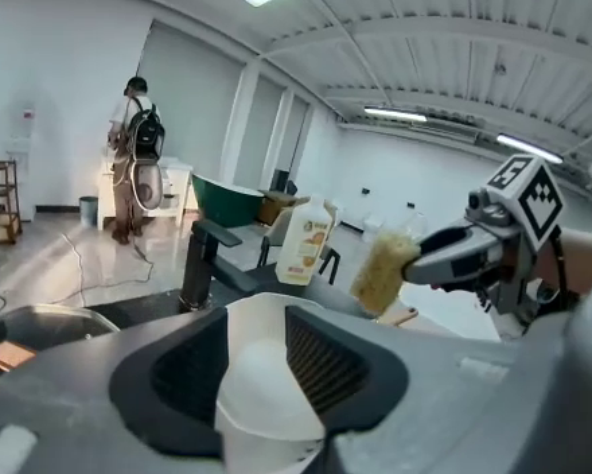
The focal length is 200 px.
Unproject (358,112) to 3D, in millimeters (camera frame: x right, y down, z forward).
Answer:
(1528, -2730, 4096)

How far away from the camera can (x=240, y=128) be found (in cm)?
270.7

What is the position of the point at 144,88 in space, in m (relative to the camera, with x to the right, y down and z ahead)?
(-1.291, -1.299, 1.161)

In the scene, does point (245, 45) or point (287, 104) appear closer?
point (245, 45)

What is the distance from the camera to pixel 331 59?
2.33 meters

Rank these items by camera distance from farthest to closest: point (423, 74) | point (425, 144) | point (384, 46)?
point (425, 144)
point (423, 74)
point (384, 46)

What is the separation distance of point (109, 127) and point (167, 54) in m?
1.19

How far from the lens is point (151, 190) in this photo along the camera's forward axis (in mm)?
1428

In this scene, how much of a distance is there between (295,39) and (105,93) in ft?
7.88

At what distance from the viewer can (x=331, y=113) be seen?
415.8 cm

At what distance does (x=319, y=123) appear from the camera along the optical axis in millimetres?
3980

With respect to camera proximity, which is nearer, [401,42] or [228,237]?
[228,237]

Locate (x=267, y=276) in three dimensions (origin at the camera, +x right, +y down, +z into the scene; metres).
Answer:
(-0.081, 0.116, 0.586)

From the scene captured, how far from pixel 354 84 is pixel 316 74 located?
67.6 centimetres

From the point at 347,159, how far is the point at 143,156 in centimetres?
441.4

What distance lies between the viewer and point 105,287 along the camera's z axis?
1.03 metres

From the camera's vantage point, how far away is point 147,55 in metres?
1.37

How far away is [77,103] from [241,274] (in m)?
2.58

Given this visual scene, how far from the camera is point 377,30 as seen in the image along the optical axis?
1.38 m

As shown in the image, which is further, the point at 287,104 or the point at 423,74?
the point at 287,104

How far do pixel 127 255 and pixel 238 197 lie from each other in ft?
5.12

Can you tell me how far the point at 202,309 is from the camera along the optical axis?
0.38 metres

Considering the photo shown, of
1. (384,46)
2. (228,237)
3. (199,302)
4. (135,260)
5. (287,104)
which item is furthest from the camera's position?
(287,104)
